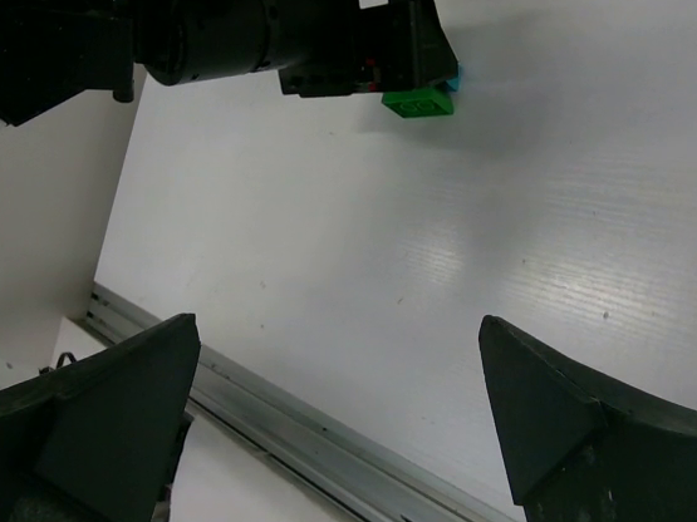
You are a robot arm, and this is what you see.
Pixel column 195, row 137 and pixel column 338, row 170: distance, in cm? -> 26.4
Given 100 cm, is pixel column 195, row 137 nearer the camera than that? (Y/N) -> Y
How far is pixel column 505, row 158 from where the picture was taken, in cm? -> 34.0
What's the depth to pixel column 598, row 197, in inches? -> 11.6
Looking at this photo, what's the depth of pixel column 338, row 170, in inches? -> 17.6
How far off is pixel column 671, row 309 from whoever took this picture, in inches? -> 10.3
